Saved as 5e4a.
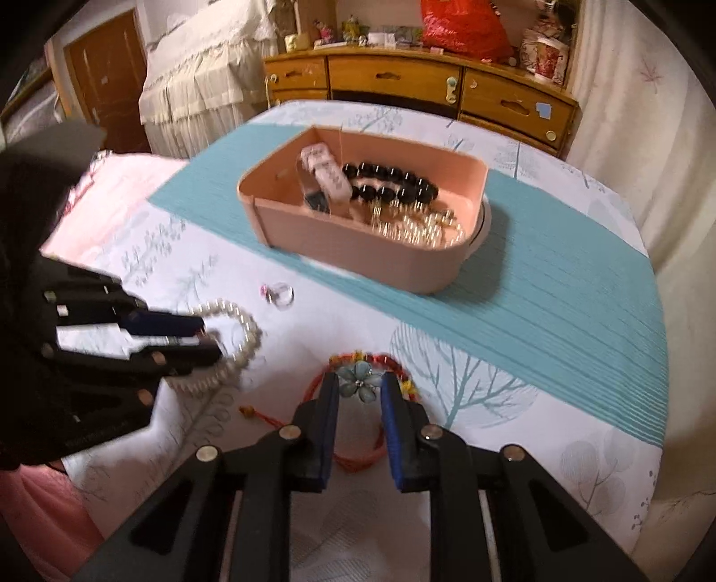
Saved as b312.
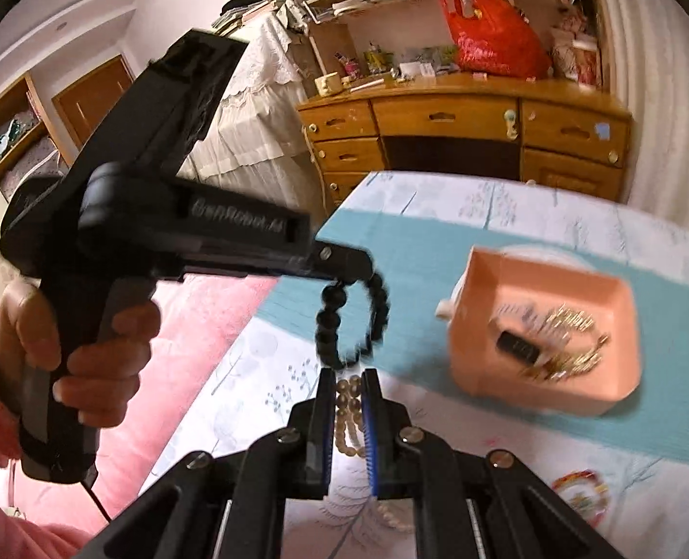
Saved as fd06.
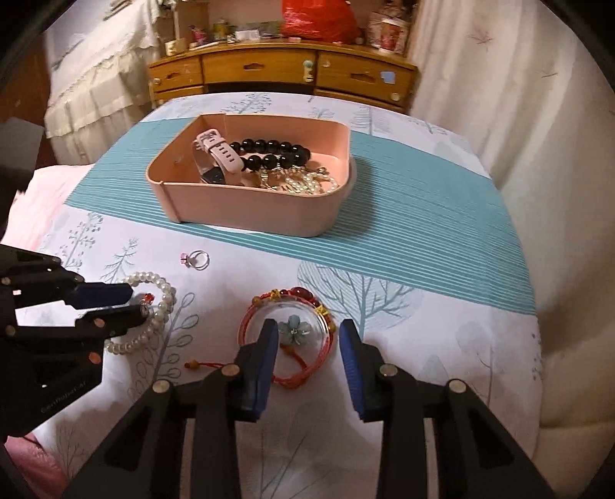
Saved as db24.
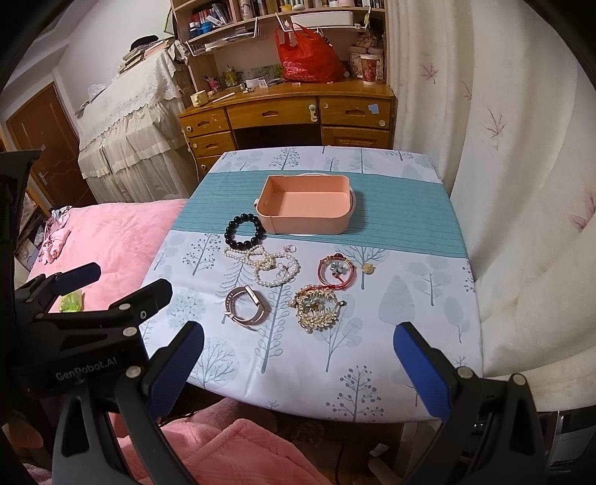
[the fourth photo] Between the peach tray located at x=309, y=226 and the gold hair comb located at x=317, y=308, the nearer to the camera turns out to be the gold hair comb.
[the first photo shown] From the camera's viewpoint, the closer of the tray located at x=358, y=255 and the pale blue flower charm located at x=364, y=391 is the pale blue flower charm.
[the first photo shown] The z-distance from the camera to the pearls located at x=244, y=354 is 164mm.
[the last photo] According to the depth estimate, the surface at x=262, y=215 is 411mm from the camera.
